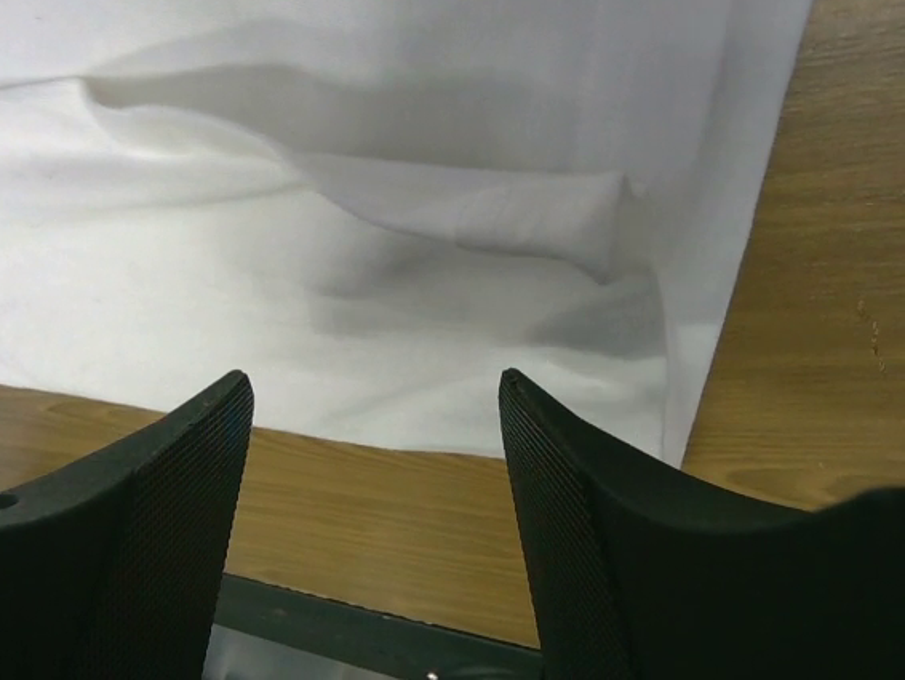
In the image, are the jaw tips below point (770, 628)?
no

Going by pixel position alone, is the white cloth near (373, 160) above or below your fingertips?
above

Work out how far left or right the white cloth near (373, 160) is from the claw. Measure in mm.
right 1 mm

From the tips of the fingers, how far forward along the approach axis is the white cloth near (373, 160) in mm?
32 mm

